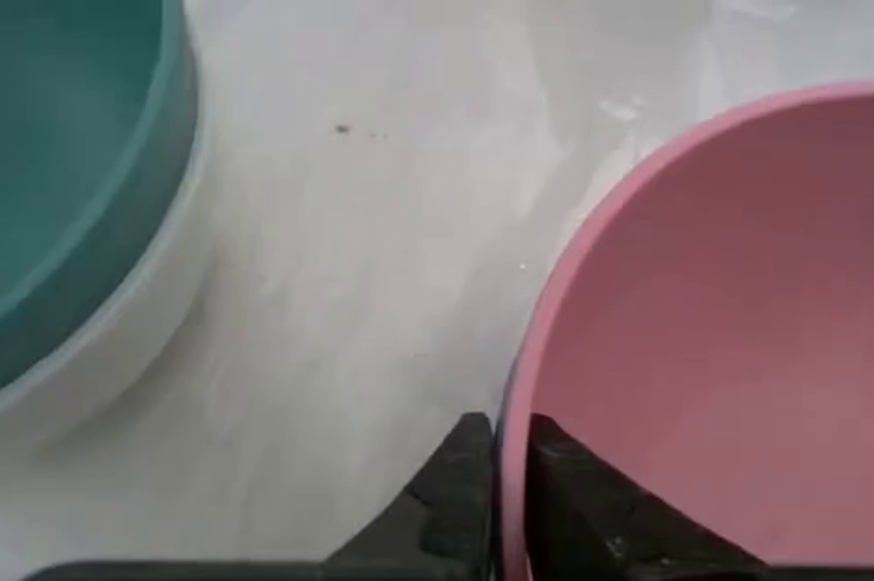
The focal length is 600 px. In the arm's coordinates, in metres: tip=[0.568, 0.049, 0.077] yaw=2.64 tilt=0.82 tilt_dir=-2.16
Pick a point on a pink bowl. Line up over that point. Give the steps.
Pink bowl: pixel (781, 351)
Spot straight below the gripper: (508, 439)
Offset right in the image ≈ 0.071 m
Offset up in the image ≈ 0.029 m
Image right, in the arm's axes = (cos(yaw), sin(yaw)) = (cos(2.64), sin(2.64)) = (-0.877, 0.481)
Image up, in the arm's axes = (-sin(yaw), cos(yaw)) = (-0.481, -0.877)
Move = offset right · image right + offset up · image up = 0.071 · (-0.877, 0.481) + 0.029 · (-0.481, -0.877) = (-0.076, 0.009) m
Target = tip + move = (0.568, 0.049) + (-0.076, 0.009) = (0.492, 0.058) m
Length of the move = √((-0.076)² + 0.009²) = 0.077 m
Lined up to begin with (within 0.02 m)? 0.077 ≥ 0.02, so no
